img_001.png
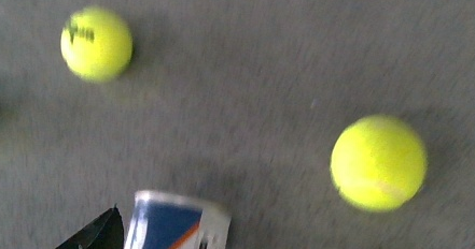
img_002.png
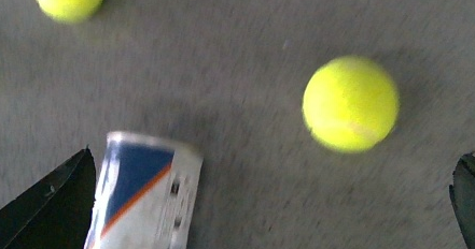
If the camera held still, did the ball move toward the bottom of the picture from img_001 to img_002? no
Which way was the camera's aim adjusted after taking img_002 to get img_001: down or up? up
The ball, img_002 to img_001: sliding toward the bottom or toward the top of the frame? toward the bottom
